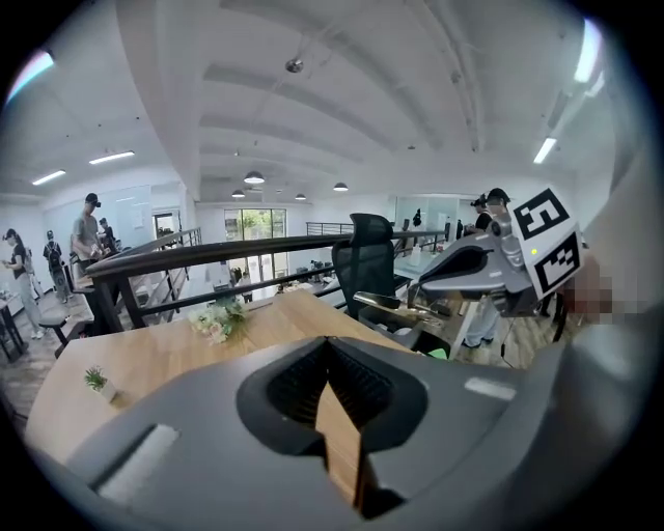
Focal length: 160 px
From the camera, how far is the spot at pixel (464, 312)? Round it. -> Depth: 1.7 meters.
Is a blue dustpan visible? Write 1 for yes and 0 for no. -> 0
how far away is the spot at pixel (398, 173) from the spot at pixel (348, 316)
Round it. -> Approximately 5.9 meters.
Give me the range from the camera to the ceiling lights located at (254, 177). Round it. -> It's 3.4 meters away.
